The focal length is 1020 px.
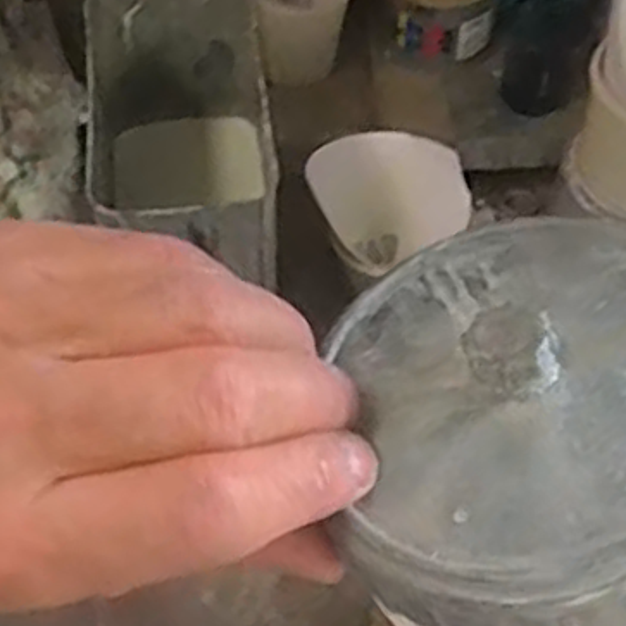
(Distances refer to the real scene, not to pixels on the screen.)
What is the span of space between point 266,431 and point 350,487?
24 mm

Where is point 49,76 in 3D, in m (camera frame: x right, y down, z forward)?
(-0.179, -0.161, 0.714)

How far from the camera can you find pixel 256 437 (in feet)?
0.609

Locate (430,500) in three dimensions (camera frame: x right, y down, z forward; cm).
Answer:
(2.3, 3.7, 20.2)

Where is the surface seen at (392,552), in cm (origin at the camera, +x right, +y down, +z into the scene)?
(1.5, 4.6, 19.8)

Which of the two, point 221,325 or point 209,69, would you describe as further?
point 209,69

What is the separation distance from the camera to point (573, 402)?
205 millimetres

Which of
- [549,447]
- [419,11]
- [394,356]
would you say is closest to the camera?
[549,447]

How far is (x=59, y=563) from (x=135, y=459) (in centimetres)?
2.1

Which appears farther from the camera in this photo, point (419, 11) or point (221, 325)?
point (419, 11)

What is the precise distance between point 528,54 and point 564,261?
66.6cm

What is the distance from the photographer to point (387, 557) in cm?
19.8

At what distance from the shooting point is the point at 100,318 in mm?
186

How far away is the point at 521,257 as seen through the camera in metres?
0.238

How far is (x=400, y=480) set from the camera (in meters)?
0.208

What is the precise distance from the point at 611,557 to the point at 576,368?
0.044 meters

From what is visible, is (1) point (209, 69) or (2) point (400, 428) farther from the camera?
(1) point (209, 69)

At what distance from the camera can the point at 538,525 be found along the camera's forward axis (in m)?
0.191

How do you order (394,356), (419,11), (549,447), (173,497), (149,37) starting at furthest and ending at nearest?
(419,11) > (149,37) > (394,356) > (549,447) > (173,497)

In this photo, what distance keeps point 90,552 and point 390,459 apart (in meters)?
0.065

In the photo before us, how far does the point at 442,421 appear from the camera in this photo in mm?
213

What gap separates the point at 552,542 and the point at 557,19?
2.355 feet

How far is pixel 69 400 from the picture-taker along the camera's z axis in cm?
17.7
